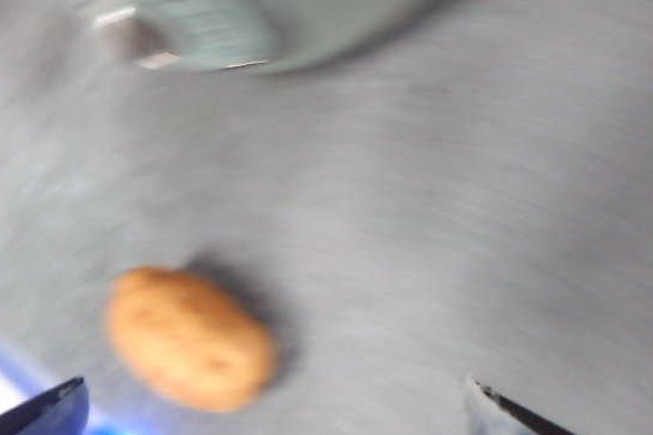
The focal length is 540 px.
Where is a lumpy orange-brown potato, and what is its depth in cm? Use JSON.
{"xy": [179, 331], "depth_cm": 27.4}
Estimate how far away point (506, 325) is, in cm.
25.5
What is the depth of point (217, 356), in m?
0.269
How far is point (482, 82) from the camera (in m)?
0.267
